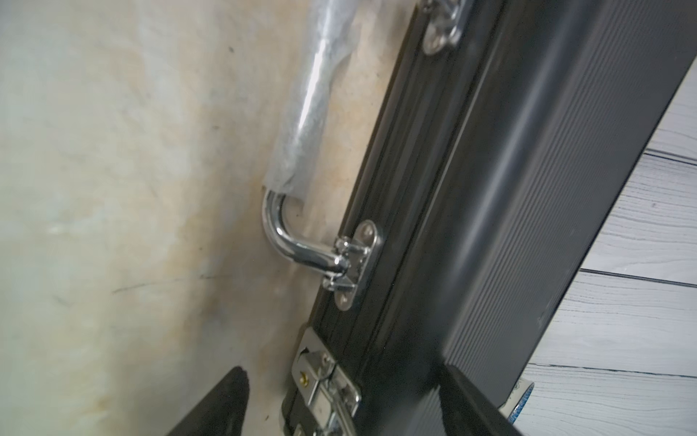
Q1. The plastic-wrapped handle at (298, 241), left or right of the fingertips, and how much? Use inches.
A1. Left: 0.8 inches

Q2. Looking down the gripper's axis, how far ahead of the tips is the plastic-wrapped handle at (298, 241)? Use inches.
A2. 0.9 inches

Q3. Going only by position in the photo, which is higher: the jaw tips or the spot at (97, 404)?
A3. The jaw tips

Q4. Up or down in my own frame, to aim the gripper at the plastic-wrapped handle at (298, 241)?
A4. Up

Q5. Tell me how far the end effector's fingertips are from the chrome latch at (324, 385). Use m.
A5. 0.015 meters

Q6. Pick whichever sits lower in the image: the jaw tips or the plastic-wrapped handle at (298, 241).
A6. The jaw tips

